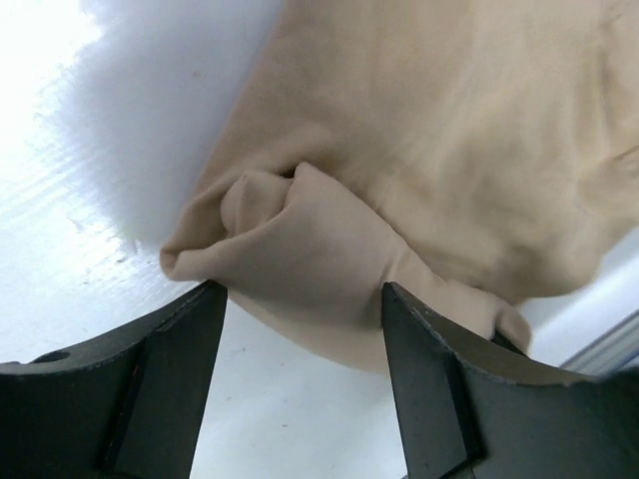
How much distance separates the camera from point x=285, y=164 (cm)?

Its depth is about 15.1 cm.

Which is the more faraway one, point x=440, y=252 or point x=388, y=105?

point x=440, y=252

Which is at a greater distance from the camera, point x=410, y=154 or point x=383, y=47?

That's point x=410, y=154.

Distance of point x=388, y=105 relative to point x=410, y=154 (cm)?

Roughly 2.6 cm.

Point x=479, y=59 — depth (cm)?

Looks like 16.2 cm.

